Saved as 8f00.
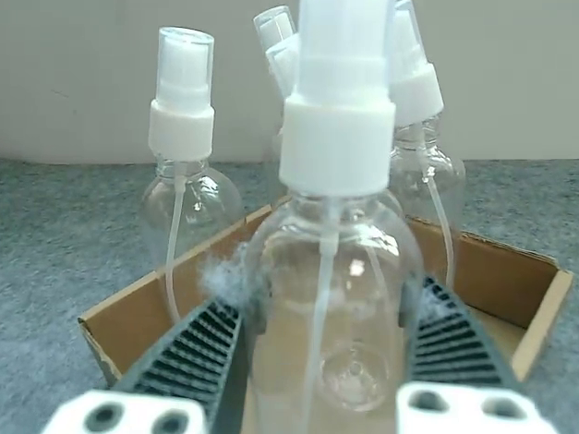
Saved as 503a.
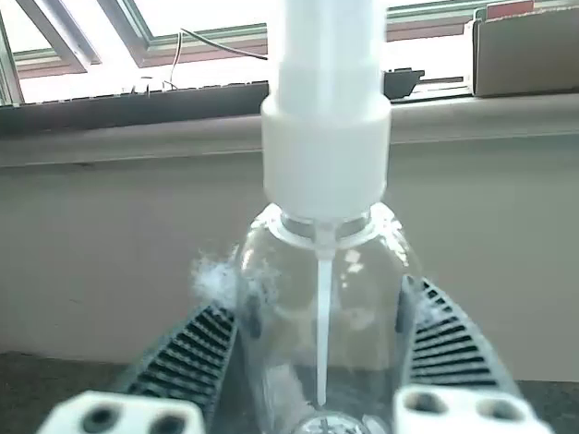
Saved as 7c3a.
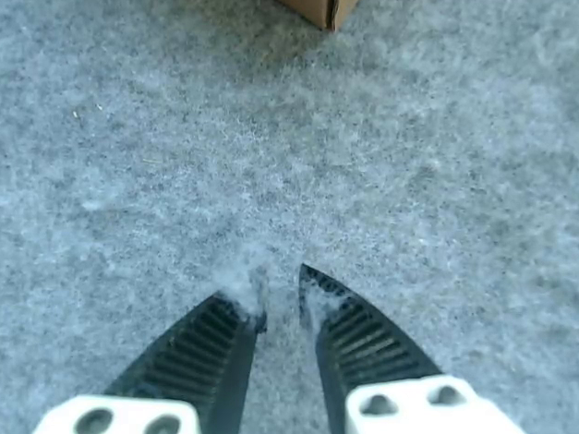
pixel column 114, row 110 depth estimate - 5.4 inches.
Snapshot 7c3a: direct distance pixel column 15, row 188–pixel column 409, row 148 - 5.1 inches.
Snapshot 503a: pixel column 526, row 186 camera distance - 13.0 inches.
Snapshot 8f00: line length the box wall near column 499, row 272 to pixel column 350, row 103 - 6.1 inches.
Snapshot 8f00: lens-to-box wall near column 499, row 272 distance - 7.8 inches.
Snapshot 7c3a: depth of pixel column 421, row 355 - 3.4 inches.
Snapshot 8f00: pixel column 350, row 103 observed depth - 3.1 inches.
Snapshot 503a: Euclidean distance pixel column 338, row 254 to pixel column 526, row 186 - 12.2 inches.
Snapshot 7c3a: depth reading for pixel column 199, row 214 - 5.3 inches.
